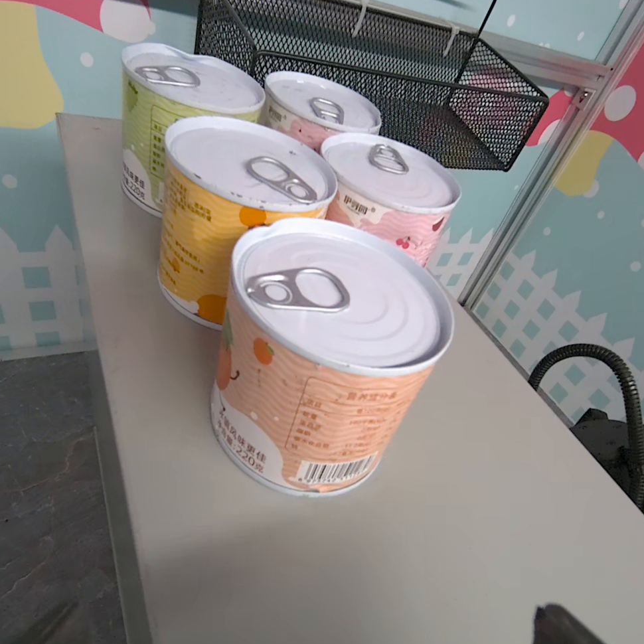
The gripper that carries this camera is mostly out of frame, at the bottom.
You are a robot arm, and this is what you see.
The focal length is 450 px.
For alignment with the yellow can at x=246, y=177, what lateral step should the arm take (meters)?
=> 0.022 meters to the left
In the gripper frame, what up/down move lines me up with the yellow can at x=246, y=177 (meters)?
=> 0.074 meters up
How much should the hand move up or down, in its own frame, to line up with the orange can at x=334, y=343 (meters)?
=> 0.038 meters up
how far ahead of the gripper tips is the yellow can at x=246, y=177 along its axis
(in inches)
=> about 5.4 inches
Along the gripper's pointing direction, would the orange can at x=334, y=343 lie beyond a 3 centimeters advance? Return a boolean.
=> true
